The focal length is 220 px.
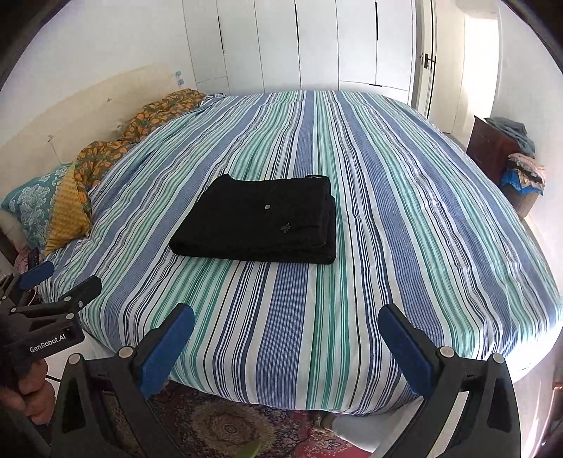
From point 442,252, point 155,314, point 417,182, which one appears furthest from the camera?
point 417,182

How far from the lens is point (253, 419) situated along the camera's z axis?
53.3cm

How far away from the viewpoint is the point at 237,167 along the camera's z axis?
0.61m

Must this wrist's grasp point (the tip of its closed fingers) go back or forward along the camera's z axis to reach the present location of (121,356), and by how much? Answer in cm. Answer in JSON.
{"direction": "back", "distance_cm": 6.8}

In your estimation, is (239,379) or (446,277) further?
(446,277)

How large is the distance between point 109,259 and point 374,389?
607 millimetres

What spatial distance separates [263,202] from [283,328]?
0.810ft

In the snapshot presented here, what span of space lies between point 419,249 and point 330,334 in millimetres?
248

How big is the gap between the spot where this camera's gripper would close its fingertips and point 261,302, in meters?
0.20

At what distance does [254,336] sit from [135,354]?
0.23 meters

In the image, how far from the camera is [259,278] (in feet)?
1.16

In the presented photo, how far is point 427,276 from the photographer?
1.059ft

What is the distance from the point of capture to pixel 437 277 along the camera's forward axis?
31.9 cm

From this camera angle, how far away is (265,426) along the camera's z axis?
51.7 cm

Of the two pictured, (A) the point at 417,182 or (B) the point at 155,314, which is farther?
(A) the point at 417,182

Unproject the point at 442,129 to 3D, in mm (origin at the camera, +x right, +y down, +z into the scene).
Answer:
(2224, -1595, 2130)

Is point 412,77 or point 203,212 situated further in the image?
point 412,77

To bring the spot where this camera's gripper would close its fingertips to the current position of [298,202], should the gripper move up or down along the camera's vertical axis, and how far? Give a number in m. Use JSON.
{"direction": "up", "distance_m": 0.110}

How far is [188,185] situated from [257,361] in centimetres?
51.7

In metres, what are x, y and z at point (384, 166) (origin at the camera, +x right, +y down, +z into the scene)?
(0.291, -0.220, 0.556)

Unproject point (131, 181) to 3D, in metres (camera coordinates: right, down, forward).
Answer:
(-0.574, -0.227, 0.638)

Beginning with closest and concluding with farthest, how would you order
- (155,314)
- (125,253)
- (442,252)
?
1. (155,314)
2. (442,252)
3. (125,253)

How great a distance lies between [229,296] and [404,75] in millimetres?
2639

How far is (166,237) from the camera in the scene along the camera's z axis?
1.447ft

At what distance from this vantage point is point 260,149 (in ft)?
2.22

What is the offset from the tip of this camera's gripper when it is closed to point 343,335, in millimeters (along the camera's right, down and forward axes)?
(77, 87, 133)

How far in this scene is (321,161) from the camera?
59.0cm
